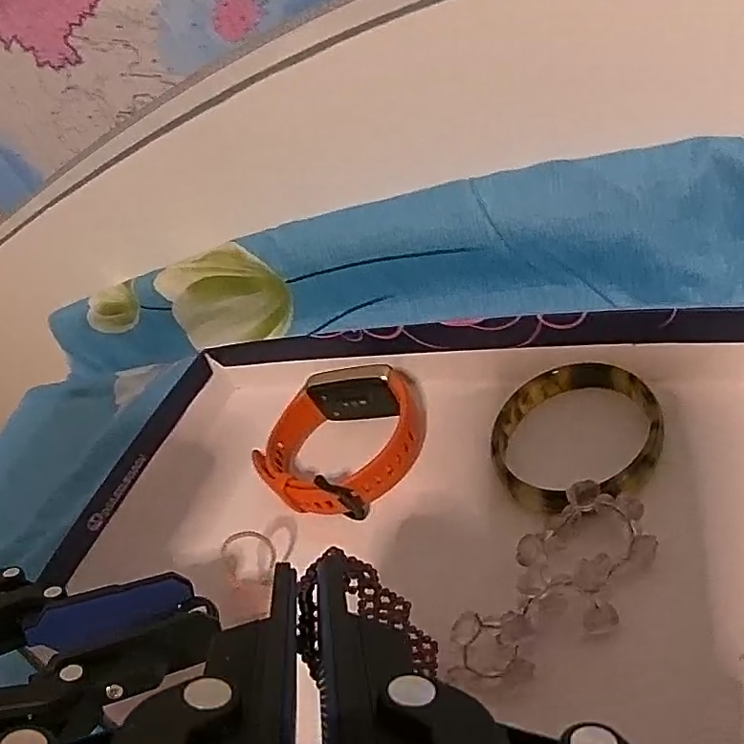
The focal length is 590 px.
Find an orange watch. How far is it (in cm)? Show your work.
Position in the image: (369, 392)
Edge pixels: (292, 509), (399, 371)
Span in the image = sqrt((399 - 292)^2 + (509 - 371)^2) = 175 px
True span ≈ 6.8 cm
Distance from the camera = focal length * true span / span in the image = 590 * 6.8 / 175 = 22.9 cm
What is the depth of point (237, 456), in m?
0.285
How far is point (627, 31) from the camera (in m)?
0.174
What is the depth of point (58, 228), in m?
0.470
